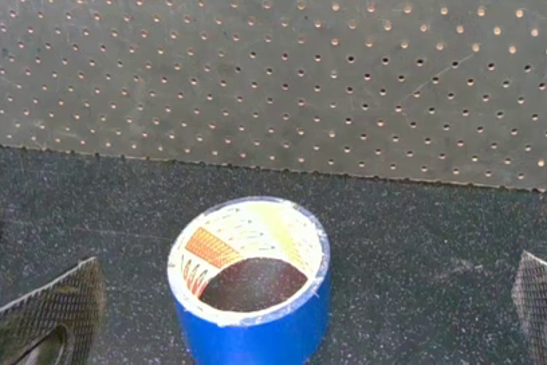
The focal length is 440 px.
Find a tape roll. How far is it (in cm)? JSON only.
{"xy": [248, 266], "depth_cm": 29.5}
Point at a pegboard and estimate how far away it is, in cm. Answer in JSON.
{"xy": [475, 31], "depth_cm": 30.9}
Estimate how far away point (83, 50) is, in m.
0.367
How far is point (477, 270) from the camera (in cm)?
28.9
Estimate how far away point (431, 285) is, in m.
0.280
